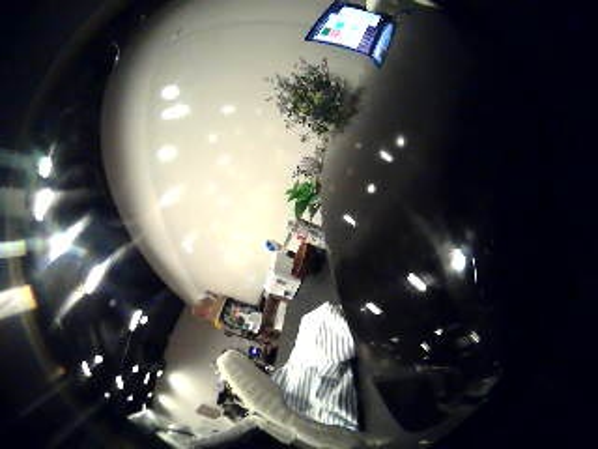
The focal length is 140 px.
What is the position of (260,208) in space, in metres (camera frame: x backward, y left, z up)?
(-0.874, 0.236, 0.083)

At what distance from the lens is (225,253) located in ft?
4.069

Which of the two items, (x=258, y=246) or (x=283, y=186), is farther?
(x=258, y=246)

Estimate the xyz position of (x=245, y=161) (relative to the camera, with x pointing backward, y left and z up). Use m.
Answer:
(-0.702, 0.283, 0.325)

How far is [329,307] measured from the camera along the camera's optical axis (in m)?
0.286

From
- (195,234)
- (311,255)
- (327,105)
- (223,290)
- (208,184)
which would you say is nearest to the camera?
(327,105)

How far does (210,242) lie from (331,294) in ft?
3.973

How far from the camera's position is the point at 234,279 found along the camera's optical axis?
153.8 centimetres

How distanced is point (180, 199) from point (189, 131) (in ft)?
1.866

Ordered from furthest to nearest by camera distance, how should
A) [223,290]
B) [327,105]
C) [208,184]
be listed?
[223,290] → [208,184] → [327,105]

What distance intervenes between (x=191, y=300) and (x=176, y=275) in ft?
4.575

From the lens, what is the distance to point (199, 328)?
3.439 m

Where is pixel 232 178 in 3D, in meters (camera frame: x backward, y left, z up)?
(-0.774, 0.389, 0.257)

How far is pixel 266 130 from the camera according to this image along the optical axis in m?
0.589

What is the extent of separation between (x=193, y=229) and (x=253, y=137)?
1.021m

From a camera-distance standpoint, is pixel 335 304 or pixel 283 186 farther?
pixel 283 186

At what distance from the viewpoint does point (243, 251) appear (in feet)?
3.836

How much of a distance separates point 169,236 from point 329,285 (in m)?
1.862

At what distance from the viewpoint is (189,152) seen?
27.06 inches

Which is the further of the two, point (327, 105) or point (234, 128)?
point (234, 128)

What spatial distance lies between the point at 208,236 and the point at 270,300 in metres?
0.973

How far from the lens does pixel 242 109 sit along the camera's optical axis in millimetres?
530

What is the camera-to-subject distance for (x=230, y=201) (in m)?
0.874
